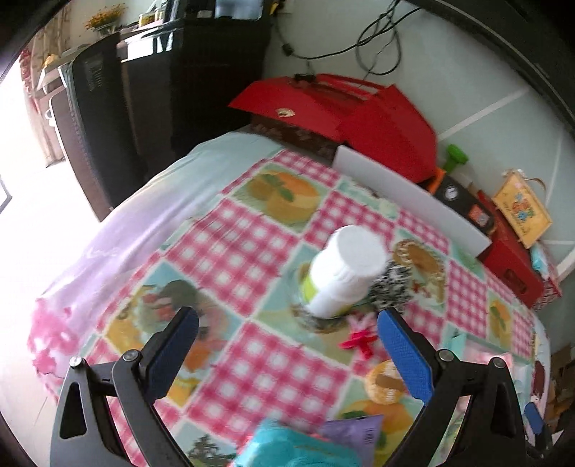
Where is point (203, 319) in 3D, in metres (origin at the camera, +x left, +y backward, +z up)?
(0.085, -0.205, -0.074)

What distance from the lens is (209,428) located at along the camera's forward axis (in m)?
0.145

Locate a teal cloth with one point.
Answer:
[287, 448]

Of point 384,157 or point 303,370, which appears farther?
point 384,157

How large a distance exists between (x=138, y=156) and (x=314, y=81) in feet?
1.766

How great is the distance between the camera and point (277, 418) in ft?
0.540

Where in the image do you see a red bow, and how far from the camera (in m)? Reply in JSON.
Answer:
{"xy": [359, 341], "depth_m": 0.204}

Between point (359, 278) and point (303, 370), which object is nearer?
point (359, 278)

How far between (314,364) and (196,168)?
33.2cm

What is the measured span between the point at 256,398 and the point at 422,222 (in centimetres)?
38.3

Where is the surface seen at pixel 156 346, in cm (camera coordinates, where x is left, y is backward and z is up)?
(5.1, -7.0, -3.9)

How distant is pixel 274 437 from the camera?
0.130m

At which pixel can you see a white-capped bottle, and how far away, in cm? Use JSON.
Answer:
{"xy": [341, 276], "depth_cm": 16.3}

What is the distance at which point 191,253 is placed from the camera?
242mm

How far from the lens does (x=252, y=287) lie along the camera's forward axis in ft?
0.781

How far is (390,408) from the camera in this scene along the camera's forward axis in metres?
0.175

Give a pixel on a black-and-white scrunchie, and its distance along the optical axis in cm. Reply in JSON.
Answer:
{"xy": [391, 287], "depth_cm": 22.7}

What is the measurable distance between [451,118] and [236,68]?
0.628 meters

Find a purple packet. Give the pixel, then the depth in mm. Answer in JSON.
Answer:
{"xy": [355, 431], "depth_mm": 149}

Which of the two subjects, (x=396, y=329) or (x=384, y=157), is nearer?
(x=396, y=329)

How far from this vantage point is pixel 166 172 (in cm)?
31.4

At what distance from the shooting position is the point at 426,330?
0.777 feet
